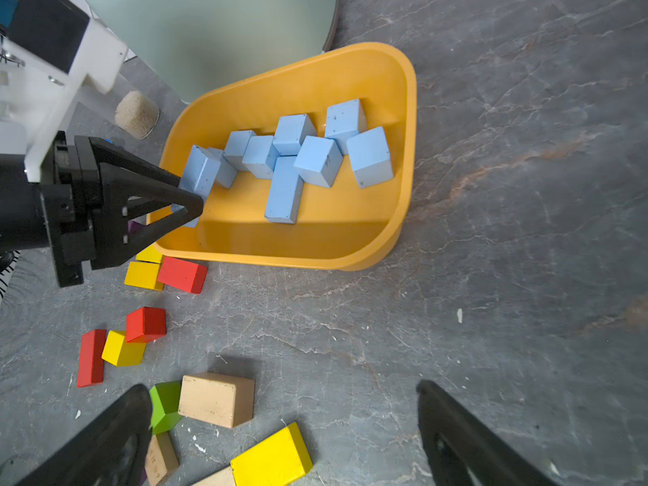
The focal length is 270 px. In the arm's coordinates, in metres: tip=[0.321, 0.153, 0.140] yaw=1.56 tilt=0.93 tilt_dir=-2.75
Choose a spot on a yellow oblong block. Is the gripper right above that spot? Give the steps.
Yellow oblong block: pixel (276, 462)
Where the gripper would land: (366, 373)
Offset right in the image ≈ -0.069 m
Offset up in the image ≈ -0.058 m
Image right, in the arm's axes = (cos(yaw), sin(yaw)) = (cos(1.56), sin(1.56)) = (0.011, 1.000)
Image up, in the arm's axes = (-sin(yaw), cos(yaw)) = (-1.000, 0.011)
Move = offset right · image right + offset up · image up = -0.069 · (0.011, 1.000) + (-0.058) · (-1.000, 0.011) = (0.057, -0.070) m
Target = tip + move = (0.321, 0.153) + (0.057, -0.070) = (0.378, 0.083) m
Length of the move = √(0.057² + (-0.070)²) = 0.090 m
Lined up (within 0.02 m)? 0.090 ≥ 0.02, so no
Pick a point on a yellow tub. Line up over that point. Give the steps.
Yellow tub: pixel (344, 232)
Where the gripper would land: (366, 373)
Offset right in the image ≈ -0.007 m
Offset up in the image ≈ 0.104 m
Image right, in the arm's axes = (cos(yaw), sin(yaw)) = (cos(1.56), sin(1.56)) = (0.011, 1.000)
Image up, in the arm's axes = (-sin(yaw), cos(yaw)) = (-1.000, 0.011)
Move = offset right · image right + offset up · image up = -0.007 · (0.011, 1.000) + 0.104 · (-1.000, 0.011) = (-0.104, -0.006) m
Target = tip + move = (0.321, 0.153) + (-0.104, -0.006) = (0.217, 0.147) m
Length of the move = √((-0.104)² + (-0.006)²) = 0.104 m
Lined up to begin with (within 0.02 m)? 0.104 ≥ 0.02, so no
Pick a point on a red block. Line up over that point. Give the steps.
Red block: pixel (93, 340)
Where the gripper would land: (366, 373)
Offset right in the image ≈ -0.333 m
Offset up in the image ≈ 0.025 m
Image right, in the arm's axes = (cos(yaw), sin(yaw)) = (cos(1.56), sin(1.56)) = (0.011, 1.000)
Image up, in the arm's axes = (-sin(yaw), cos(yaw)) = (-1.000, 0.011)
Move = offset right · image right + offset up · image up = -0.333 · (0.011, 1.000) + 0.025 · (-1.000, 0.011) = (-0.029, -0.333) m
Target = tip + move = (0.321, 0.153) + (-0.029, -0.333) = (0.292, -0.180) m
Length of the move = √((-0.029)² + (-0.333)²) = 0.334 m
Lined up to begin with (within 0.02 m)? 0.334 ≥ 0.02, so no
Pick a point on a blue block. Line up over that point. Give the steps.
Blue block: pixel (347, 123)
Where the gripper would land: (366, 373)
Offset right in the image ≈ 0.010 m, ignoring height (the point only appears left of the landing spot because of the viewpoint)
Offset up in the image ≈ 0.183 m
Image right, in the arm's axes = (cos(yaw), sin(yaw)) = (cos(1.56), sin(1.56)) = (0.011, 1.000)
Image up, in the arm's axes = (-sin(yaw), cos(yaw)) = (-1.000, 0.011)
Move = offset right · image right + offset up · image up = 0.010 · (0.011, 1.000) + 0.183 · (-1.000, 0.011) = (-0.183, 0.012) m
Target = tip + move = (0.321, 0.153) + (-0.183, 0.012) = (0.138, 0.165) m
Length of the move = √((-0.183)² + 0.012²) = 0.183 m
Lined up to begin with (within 0.02 m)? 0.183 ≥ 0.02, so no
